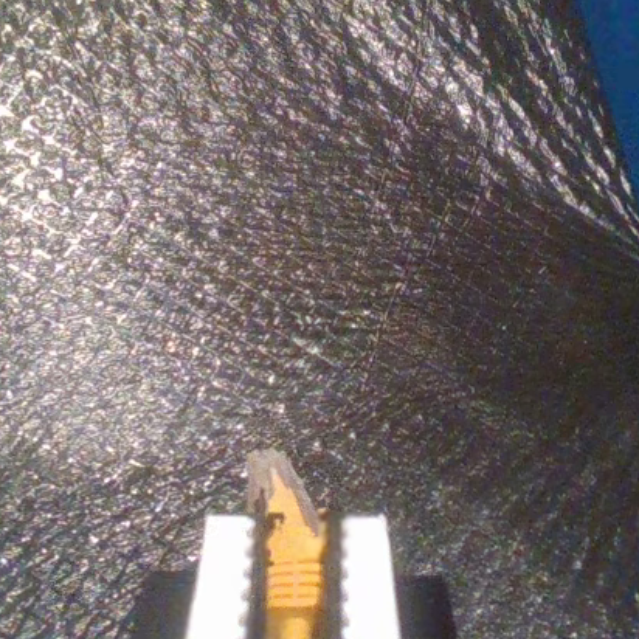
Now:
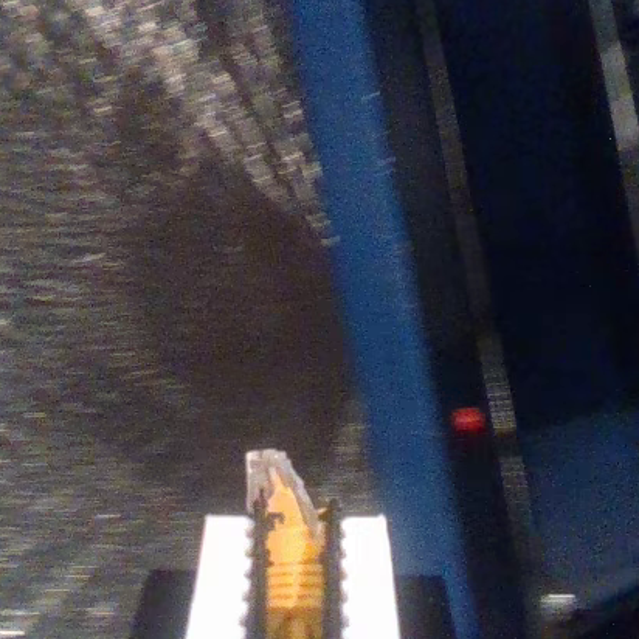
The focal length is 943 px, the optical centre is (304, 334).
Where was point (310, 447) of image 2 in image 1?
out of view
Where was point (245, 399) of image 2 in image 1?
[570, 420]
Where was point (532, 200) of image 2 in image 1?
out of view
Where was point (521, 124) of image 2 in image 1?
out of view
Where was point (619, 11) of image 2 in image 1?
out of view
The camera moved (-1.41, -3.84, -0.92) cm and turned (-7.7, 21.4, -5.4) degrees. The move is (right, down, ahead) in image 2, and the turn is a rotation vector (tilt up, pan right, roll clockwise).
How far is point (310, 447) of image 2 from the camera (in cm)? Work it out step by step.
In image 1: out of view, so can't triangulate
Depth ≈ 37.7 cm
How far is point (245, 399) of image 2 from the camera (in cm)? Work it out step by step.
In image 1: (570, 420)
Lens distortion: small
Corrected for the turn = (570, 420) rotated by (7.7, -21.4, 5.4) degrees = (207, 298)
Shift in y = 298 − 399 = -101 px
Pixels from centre = 298 − 334 = -36 px
Depth = (focal length × move down − pixels from centre × move ahead) / shift = (943 × (-3.84) − (-36) × (-0.92)) / (-101) = (-3621.12 − 33.12) / (-101) = -3654.24 / (-101) = 36.2 cm
